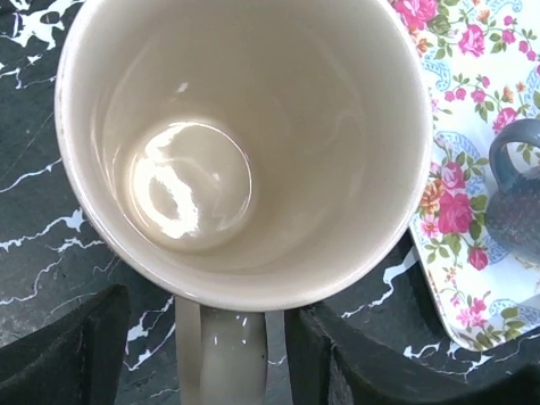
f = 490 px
Suppose a toy car drives from the floral tray seen at <524, 58> straight to the photo's right side. Does it have to cross the middle of the photo?
Options: yes | no
Answer: no
Is the floral tray seen at <524, 58> neither right of the centre nor in the exact middle of the photo?
Options: yes | no
Answer: no
